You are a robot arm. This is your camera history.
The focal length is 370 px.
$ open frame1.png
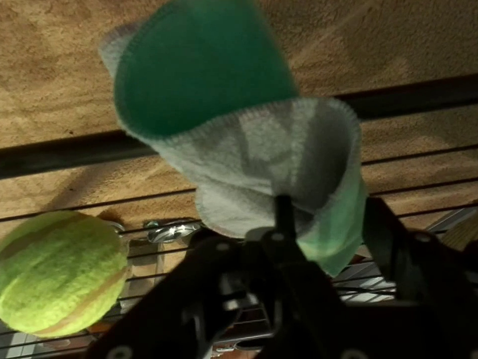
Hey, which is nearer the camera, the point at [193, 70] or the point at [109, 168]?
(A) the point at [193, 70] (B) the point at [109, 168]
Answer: A
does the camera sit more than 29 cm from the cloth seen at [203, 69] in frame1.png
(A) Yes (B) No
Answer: B
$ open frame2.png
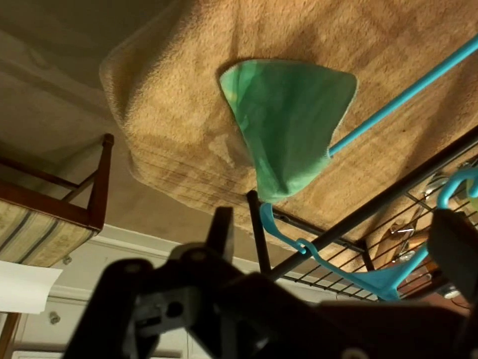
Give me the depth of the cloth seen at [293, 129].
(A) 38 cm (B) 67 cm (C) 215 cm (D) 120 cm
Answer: A
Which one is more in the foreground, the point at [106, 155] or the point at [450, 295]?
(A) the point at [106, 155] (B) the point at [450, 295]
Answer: B
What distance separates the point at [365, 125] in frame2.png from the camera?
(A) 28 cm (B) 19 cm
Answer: A
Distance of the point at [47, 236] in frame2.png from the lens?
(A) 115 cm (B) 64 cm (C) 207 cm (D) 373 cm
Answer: A
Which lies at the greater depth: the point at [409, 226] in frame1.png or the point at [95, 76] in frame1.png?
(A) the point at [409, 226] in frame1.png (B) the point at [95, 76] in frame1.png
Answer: A
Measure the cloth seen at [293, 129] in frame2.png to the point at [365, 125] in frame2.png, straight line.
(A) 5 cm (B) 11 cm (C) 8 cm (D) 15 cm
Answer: B
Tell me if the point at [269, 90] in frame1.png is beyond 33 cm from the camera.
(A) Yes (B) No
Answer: B
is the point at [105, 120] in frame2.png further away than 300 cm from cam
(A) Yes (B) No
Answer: B
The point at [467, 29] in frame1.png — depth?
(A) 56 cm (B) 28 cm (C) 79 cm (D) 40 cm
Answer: B
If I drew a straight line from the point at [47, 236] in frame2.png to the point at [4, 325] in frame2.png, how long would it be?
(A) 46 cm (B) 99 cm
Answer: A
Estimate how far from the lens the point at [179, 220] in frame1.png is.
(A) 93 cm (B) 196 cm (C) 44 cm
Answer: C
